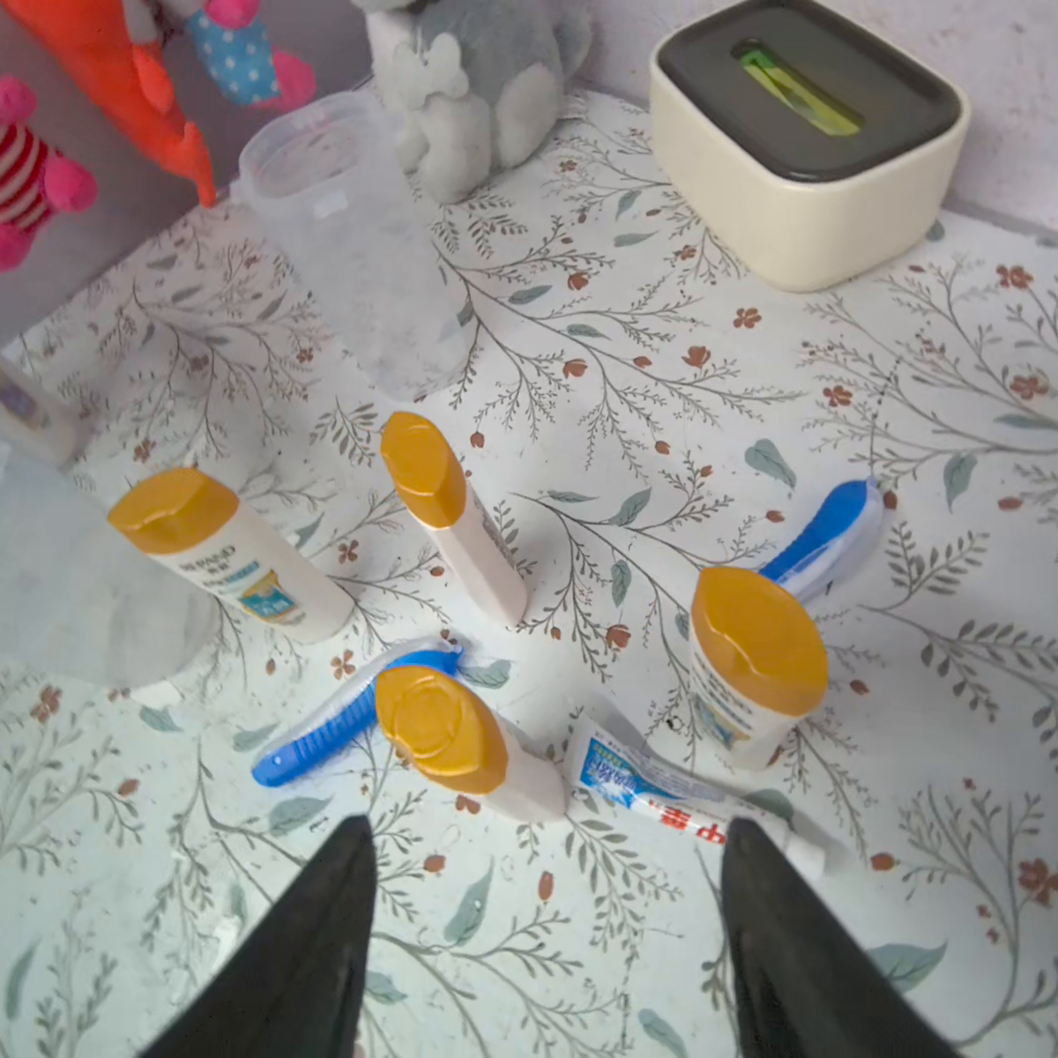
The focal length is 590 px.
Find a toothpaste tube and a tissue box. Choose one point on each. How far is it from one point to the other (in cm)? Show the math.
Toothpaste tube: at (635, 780), depth ≈ 23.8 cm
Tissue box: at (811, 134), depth ≈ 32.5 cm
Offset across the image ≈ 31.5 cm
Depth offset = 32.5 − 23.8 = 8.7 cm
Total distance = √(offset across the image² + depth offset²) = √(31.5² + 8.7²) = 32.7 cm
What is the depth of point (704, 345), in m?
0.36
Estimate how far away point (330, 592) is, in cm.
30.1
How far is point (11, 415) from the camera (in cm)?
38.7
